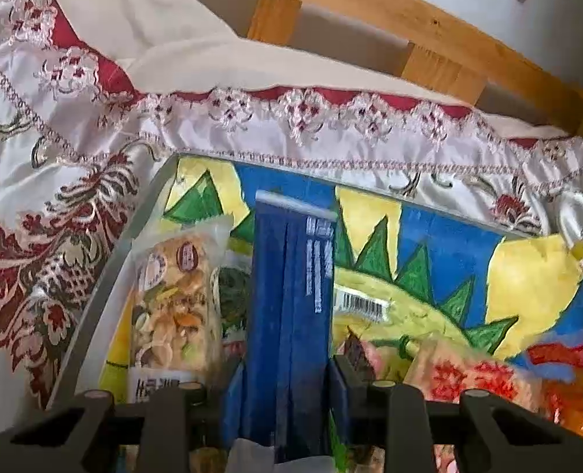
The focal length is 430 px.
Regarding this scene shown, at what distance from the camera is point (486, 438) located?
0.071 metres

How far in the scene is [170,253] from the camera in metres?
0.196

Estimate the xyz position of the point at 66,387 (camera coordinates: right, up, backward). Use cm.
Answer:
(-9.4, -6.2, -15.2)

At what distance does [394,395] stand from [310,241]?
95mm

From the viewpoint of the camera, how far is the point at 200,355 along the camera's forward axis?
15.6cm

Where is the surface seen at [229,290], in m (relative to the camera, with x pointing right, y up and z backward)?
(-0.032, -0.028, -0.221)

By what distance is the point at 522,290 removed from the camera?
12.59 inches

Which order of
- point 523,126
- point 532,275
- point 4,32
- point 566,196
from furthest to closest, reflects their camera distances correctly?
point 523,126 > point 566,196 > point 532,275 > point 4,32

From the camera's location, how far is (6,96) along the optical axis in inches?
10.41

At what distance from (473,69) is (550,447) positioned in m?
0.532

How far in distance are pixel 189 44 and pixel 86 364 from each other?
1.061 ft

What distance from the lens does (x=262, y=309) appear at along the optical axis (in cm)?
15.6

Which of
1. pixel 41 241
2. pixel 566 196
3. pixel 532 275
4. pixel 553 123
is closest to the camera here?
pixel 41 241

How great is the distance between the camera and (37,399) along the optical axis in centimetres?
14.5

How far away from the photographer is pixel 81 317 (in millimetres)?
180

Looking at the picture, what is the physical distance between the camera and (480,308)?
297 millimetres

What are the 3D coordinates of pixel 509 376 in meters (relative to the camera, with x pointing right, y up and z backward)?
(0.117, -0.073, -0.199)

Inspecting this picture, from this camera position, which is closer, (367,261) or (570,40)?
(367,261)

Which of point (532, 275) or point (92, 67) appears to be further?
point (532, 275)

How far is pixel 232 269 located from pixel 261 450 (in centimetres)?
12.5

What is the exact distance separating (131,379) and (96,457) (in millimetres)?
87

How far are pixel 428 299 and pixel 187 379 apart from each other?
19.6 centimetres

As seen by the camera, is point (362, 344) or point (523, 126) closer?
point (362, 344)
